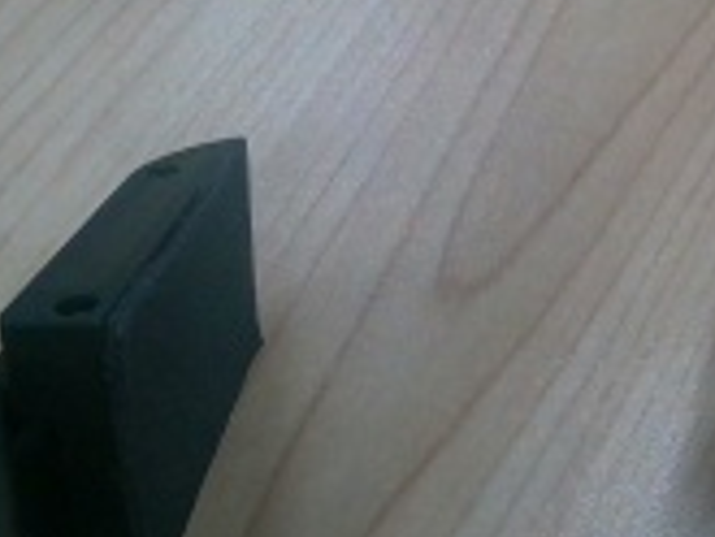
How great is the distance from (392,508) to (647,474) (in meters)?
0.028

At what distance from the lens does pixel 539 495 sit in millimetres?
101

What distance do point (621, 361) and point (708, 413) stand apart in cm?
1.1

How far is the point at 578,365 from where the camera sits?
0.106 metres

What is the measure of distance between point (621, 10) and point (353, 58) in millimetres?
38

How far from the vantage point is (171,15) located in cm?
13.0

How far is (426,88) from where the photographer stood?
12.2 centimetres

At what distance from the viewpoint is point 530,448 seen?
103 mm

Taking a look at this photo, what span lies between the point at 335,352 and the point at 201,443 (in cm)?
2.9

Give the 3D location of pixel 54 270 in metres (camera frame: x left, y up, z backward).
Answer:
(0.022, 0.000, -0.073)

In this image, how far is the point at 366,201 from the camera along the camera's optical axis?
11.7cm

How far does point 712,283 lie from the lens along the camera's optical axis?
0.356 feet

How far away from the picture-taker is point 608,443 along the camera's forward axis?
4.05 inches

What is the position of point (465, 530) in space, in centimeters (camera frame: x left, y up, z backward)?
(-1.2, -2.7, -10.1)

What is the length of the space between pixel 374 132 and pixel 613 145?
0.031 m

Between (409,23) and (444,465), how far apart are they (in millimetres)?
60

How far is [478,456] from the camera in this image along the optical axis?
104 millimetres

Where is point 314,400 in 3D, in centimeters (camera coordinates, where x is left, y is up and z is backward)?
(0.4, -1.4, -10.7)
